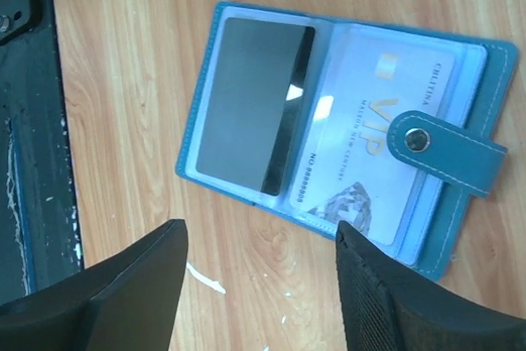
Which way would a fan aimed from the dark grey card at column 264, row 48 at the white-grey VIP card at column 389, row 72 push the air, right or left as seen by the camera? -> right
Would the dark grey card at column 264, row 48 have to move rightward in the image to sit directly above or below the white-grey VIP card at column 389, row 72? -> yes
